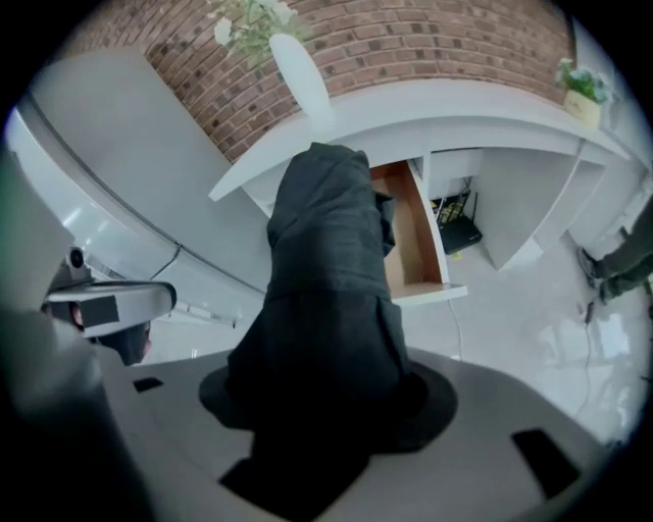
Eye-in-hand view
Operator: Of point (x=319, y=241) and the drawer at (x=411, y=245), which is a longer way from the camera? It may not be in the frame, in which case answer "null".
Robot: drawer at (x=411, y=245)
